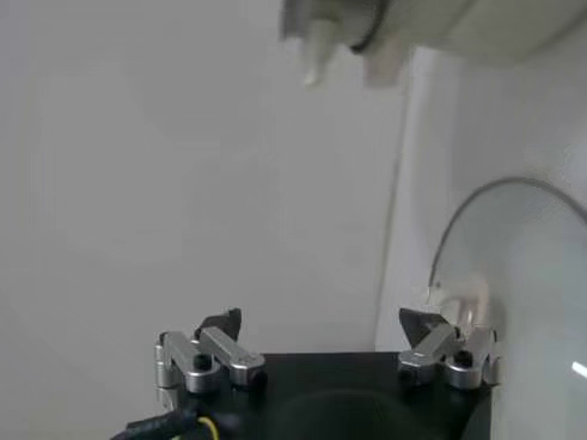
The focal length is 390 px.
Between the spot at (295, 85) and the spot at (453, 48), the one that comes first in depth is the spot at (453, 48).
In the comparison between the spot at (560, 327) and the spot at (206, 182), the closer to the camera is the spot at (560, 327).
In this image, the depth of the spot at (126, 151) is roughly 63.5 cm.
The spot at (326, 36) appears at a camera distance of 29.5 cm.
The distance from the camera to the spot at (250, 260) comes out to 67.6 cm.
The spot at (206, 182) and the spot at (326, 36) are 40.0 cm apart.
